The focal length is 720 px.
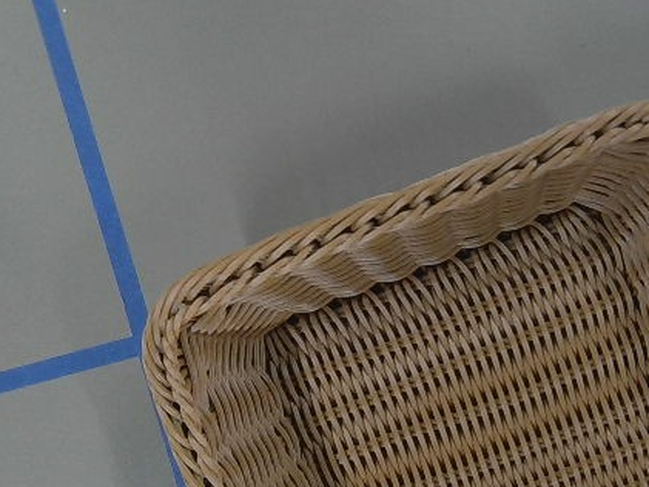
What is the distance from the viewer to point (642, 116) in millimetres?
272

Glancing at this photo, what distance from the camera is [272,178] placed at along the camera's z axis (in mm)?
351

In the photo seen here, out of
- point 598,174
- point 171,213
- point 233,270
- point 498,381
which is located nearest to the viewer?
point 233,270

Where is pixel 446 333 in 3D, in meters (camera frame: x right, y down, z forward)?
(0.057, 0.042, 0.332)

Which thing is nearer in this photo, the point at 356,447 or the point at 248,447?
the point at 248,447

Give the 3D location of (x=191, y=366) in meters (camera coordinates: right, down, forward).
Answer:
(-0.053, 0.049, 0.289)

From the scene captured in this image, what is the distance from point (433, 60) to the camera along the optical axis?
346 mm

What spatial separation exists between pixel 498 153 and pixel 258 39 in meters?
0.138

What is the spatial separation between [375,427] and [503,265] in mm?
97

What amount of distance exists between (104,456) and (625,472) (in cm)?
25.2

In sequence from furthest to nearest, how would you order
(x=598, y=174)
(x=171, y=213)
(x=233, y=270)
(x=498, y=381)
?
(x=171, y=213) → (x=498, y=381) → (x=598, y=174) → (x=233, y=270)

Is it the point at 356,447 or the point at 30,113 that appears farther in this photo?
the point at 30,113

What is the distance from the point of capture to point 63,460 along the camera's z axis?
1.162 feet

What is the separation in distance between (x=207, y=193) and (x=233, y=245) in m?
0.028

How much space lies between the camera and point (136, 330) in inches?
13.91

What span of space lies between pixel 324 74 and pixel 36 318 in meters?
0.182

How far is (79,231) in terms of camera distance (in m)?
0.356

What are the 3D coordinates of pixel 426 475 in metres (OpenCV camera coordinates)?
(0.048, 0.110, 0.330)

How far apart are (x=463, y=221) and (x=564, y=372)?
9.2 cm

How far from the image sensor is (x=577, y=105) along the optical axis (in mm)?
342

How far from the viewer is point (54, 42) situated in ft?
1.170

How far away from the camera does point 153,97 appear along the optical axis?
35.4 centimetres
